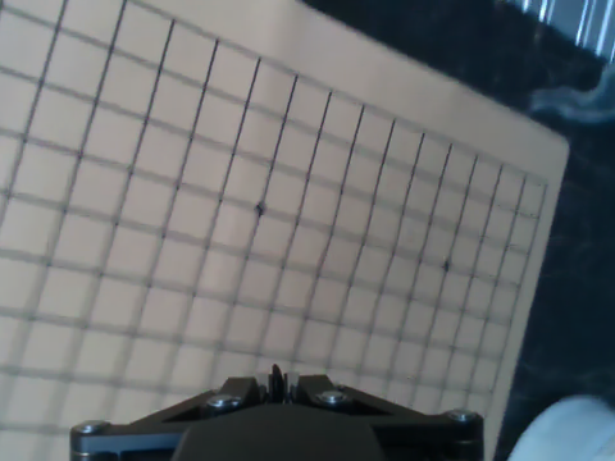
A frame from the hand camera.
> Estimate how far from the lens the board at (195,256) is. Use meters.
About 0.281 meters
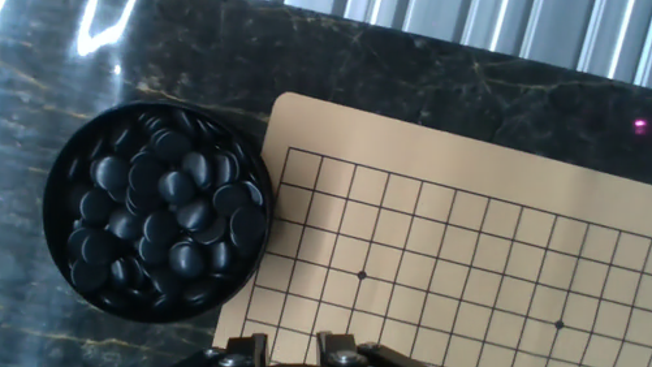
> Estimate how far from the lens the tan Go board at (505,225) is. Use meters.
About 0.395 meters
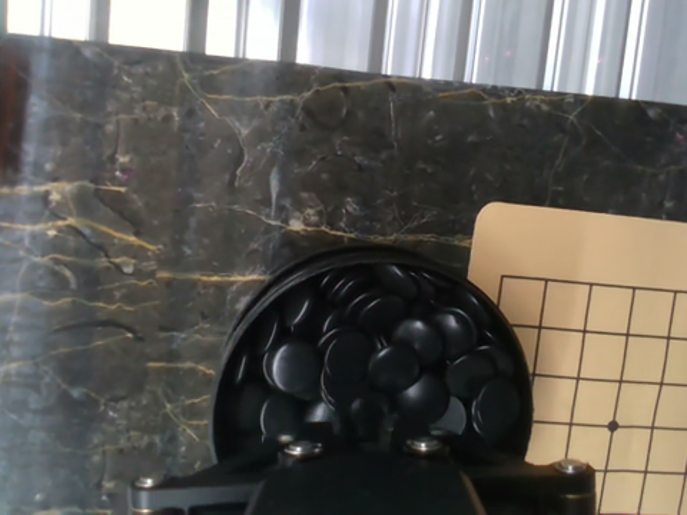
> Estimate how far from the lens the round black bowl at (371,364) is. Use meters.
About 0.261 meters
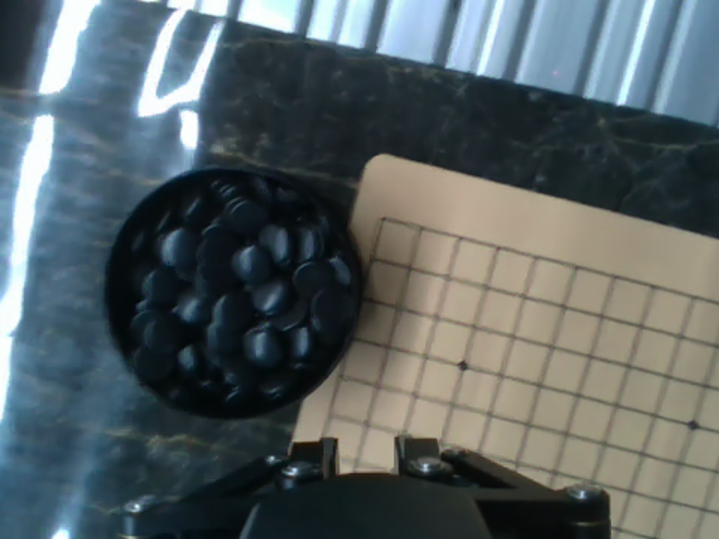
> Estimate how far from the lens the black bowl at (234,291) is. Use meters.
About 0.351 meters
